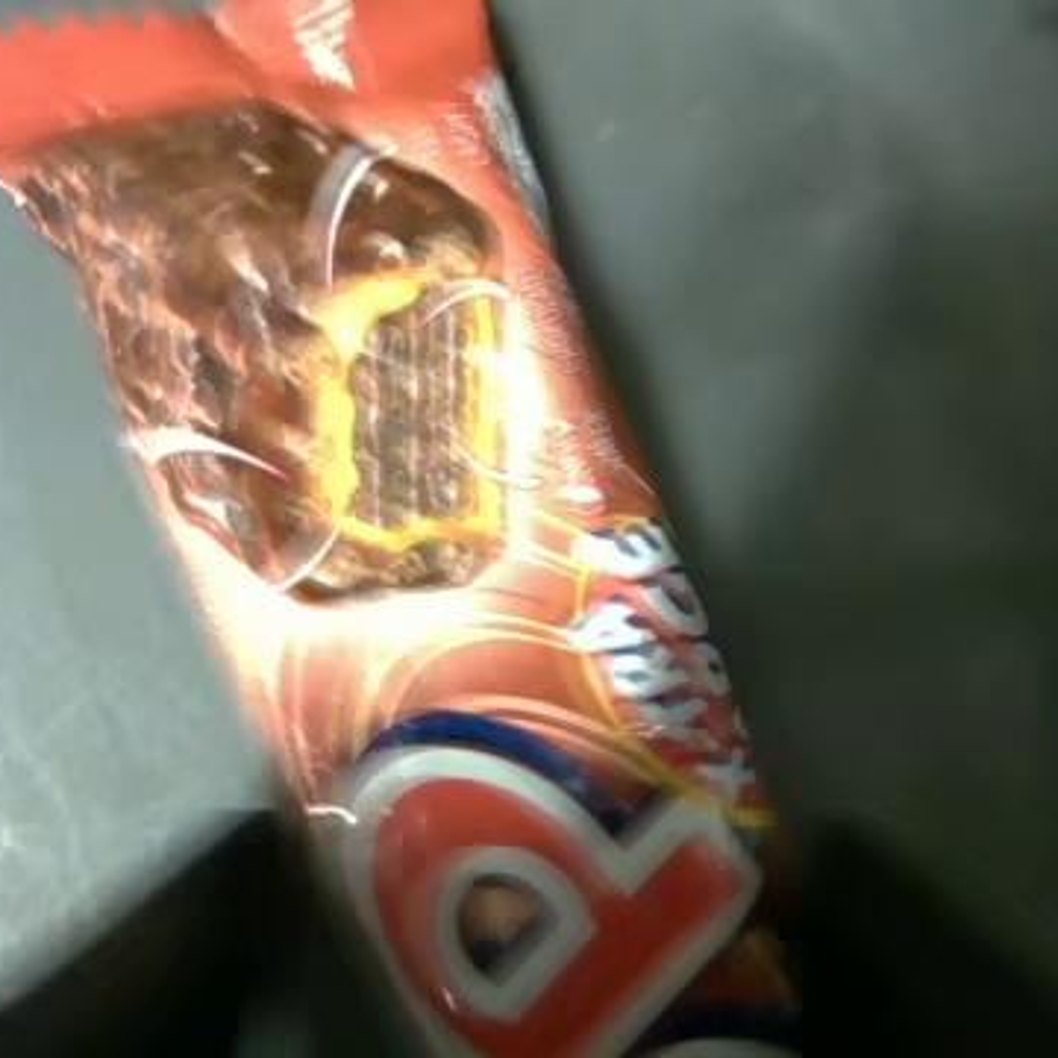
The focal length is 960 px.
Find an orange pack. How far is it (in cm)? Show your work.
Location: (257, 157)
Endpoints: (201, 603), (630, 443)
Apparent size = √((630 - 201)² + (603 - 443)²) = 458 px
True size ≈ 4.3 cm
Depth = focal length × true size / apparent size = 960 × 4.3 / 458 = 9.0 cm
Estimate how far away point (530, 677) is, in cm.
8.5
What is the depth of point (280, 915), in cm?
8.0
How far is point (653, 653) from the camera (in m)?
0.09
